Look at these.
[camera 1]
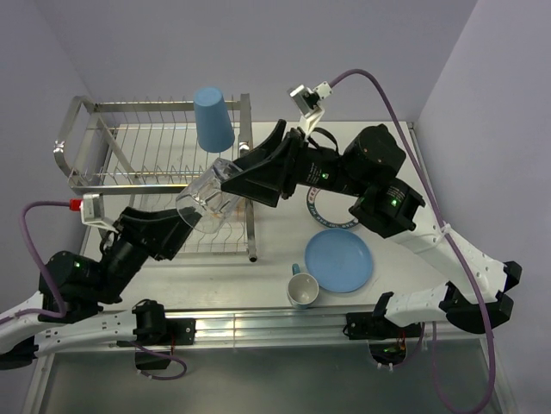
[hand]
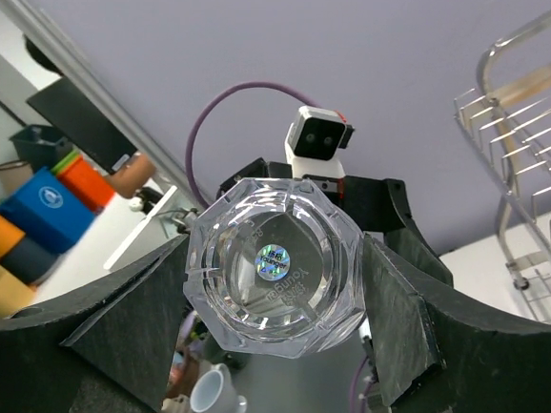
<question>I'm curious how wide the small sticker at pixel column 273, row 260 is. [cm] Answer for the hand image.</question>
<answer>1.2 cm.</answer>
